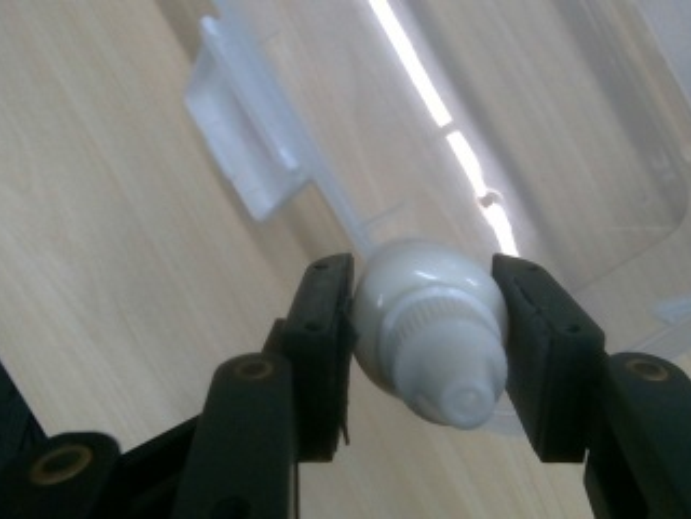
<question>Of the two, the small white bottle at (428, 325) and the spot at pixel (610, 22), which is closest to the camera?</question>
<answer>the small white bottle at (428, 325)</answer>
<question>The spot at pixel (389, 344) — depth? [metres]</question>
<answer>about 0.08 m</answer>
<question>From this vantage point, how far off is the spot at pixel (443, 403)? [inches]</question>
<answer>about 3 in</answer>
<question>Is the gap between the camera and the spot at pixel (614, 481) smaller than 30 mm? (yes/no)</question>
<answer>no</answer>
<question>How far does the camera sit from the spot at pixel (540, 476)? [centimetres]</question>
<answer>about 27 cm</answer>
